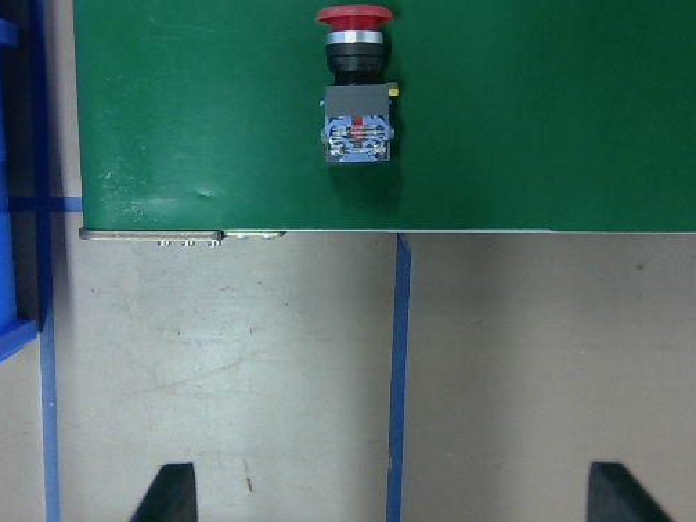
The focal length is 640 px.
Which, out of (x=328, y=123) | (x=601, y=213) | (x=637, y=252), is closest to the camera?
(x=328, y=123)

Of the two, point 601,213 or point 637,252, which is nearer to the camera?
point 601,213

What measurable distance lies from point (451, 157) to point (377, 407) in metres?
0.190

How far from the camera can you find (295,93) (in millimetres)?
344

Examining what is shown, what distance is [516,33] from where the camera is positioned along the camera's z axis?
34.1 centimetres

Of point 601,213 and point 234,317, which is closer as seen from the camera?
point 601,213

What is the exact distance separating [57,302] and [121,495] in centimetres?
14.3

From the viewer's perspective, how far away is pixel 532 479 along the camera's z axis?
1.502ft

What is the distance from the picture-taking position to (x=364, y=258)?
43.1 centimetres

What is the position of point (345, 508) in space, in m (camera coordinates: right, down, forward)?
(-0.002, 0.175, 0.459)

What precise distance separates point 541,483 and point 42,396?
1.159ft

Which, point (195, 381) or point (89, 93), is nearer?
point (89, 93)

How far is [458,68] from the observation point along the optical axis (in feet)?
1.127

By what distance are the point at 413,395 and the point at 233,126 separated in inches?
8.72

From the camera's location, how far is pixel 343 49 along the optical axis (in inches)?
13.02

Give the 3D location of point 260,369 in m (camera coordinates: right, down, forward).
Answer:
(-0.060, 0.074, 0.442)

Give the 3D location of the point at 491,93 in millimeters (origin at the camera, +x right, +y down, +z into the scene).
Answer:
(78, -91, 346)

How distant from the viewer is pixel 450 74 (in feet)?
1.128

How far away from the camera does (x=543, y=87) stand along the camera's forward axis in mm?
346

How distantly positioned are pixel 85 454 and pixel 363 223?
0.264 meters

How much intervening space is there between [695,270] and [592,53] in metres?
0.182

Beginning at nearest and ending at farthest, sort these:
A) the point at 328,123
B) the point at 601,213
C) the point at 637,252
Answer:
the point at 328,123
the point at 601,213
the point at 637,252

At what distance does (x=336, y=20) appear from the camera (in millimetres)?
332
